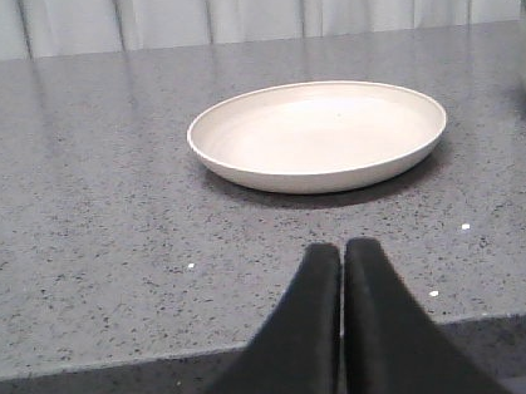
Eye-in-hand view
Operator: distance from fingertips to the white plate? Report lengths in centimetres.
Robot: roughly 38.7 centimeters
